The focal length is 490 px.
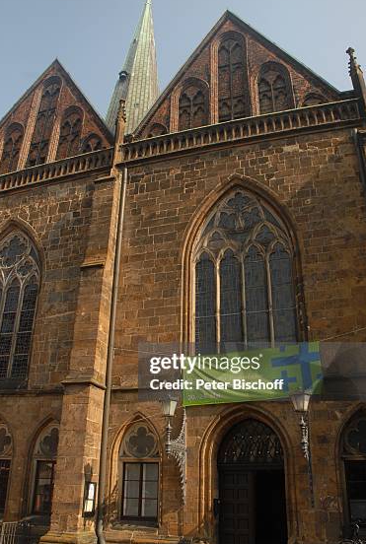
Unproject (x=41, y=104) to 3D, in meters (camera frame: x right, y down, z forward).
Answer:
(-5.64, -6.69, 19.66)

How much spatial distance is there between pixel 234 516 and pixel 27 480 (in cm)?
542

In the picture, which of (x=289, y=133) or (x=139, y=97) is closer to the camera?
(x=289, y=133)

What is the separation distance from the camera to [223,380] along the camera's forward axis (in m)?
11.7

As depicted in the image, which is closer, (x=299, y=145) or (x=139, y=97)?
(x=299, y=145)

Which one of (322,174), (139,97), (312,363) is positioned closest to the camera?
(312,363)

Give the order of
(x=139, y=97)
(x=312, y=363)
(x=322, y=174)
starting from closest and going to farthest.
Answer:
(x=312, y=363) < (x=322, y=174) < (x=139, y=97)

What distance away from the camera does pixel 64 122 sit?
733 inches

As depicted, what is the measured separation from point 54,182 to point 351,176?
378 inches

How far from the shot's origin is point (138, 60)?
91.3 feet

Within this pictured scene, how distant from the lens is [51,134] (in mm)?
18240

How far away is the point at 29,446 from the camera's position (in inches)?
511

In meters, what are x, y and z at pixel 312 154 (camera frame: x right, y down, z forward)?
(3.65, -3.33, 13.88)

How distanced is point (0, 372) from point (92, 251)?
4587 mm

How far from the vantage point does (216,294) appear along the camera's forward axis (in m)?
13.3

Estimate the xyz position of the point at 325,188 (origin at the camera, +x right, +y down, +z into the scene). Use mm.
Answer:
(3849, -2259, 13316)

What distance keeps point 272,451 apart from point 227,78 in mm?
12131

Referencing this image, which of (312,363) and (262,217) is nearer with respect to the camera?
(312,363)

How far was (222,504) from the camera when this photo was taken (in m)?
11.5

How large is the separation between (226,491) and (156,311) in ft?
15.7

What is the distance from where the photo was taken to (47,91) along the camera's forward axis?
65.6 feet

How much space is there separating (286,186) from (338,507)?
809 cm

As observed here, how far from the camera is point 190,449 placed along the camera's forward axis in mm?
11462
